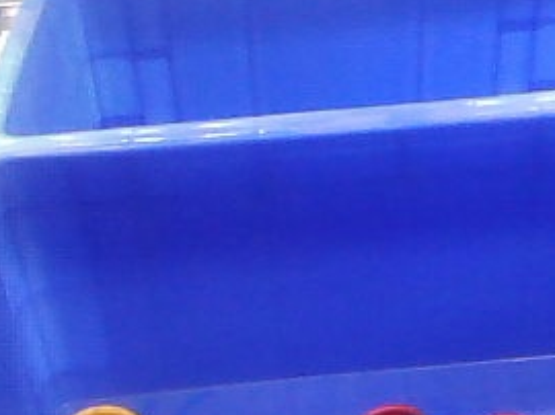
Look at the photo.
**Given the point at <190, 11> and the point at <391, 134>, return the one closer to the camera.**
the point at <391, 134>

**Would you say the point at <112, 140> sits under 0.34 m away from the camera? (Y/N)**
N

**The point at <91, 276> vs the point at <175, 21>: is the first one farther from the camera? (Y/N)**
N

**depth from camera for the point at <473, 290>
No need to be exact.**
approx. 0.54 m

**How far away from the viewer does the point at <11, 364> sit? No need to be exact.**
approx. 0.49 m

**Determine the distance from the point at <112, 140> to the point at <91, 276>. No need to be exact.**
approx. 0.07 m

